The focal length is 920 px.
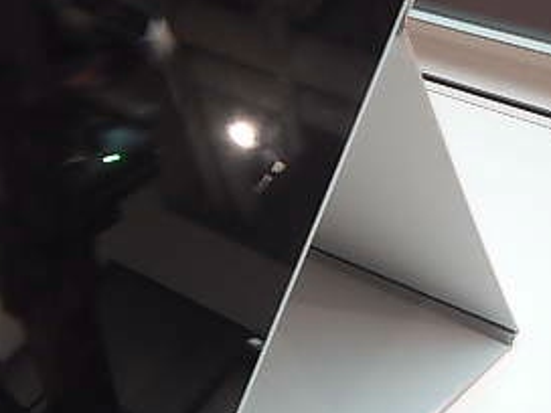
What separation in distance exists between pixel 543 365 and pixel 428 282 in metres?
0.066

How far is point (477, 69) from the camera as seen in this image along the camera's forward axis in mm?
754

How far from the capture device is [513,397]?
0.361 meters

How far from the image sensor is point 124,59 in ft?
0.927

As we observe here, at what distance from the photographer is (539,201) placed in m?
0.526

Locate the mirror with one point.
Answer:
[102,223]

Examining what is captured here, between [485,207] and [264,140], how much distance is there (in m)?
0.290

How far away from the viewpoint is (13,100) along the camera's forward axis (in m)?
0.302

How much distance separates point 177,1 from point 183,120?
3.6 centimetres

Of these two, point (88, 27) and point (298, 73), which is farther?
point (88, 27)

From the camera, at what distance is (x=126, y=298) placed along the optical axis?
0.272 m

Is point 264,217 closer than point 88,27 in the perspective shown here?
Yes

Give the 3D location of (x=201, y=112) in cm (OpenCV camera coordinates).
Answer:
(-2.1, -2.7, 26.7)

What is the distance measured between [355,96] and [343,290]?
203mm

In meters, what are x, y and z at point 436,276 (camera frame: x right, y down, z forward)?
(0.072, 0.031, 0.408)

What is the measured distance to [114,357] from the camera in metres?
0.272

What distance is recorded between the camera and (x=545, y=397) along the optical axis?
1.185 feet

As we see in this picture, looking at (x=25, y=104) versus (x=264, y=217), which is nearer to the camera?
(x=264, y=217)
